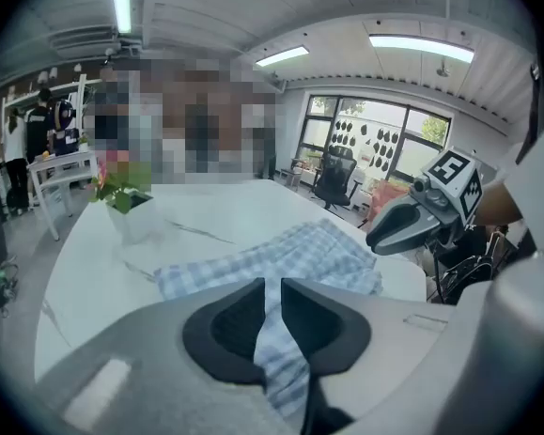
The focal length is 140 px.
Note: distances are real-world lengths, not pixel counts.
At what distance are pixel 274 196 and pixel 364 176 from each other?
2.747 meters

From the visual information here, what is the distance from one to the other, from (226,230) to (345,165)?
7.182ft

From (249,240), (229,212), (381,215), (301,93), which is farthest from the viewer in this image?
(301,93)

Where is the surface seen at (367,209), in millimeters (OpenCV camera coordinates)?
(2044, -137, 2696)

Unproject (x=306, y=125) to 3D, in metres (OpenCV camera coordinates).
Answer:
(1.023, -2.671, 3.588)

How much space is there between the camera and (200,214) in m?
0.315

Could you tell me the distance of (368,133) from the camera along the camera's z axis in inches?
100.61

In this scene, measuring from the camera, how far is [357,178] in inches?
99.77

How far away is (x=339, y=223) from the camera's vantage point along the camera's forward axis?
0.418 metres

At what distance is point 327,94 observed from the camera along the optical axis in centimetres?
284.7

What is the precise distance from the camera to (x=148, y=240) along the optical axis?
0.673 feet

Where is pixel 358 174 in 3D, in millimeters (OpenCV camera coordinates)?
(1733, -845, 2503)

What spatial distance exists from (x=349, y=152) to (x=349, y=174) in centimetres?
37.8

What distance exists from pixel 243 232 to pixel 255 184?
0.341 m

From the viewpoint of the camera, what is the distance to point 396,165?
2323 mm

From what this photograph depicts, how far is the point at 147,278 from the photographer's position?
0.486 ft

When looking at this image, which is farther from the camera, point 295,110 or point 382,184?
point 295,110

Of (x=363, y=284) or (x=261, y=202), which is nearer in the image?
(x=363, y=284)

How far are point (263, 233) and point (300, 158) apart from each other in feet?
13.853

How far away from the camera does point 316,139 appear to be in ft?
11.516

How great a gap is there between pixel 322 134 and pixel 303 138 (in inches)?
24.11

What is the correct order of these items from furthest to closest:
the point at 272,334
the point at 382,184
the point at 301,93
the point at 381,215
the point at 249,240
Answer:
1. the point at 301,93
2. the point at 382,184
3. the point at 249,240
4. the point at 381,215
5. the point at 272,334
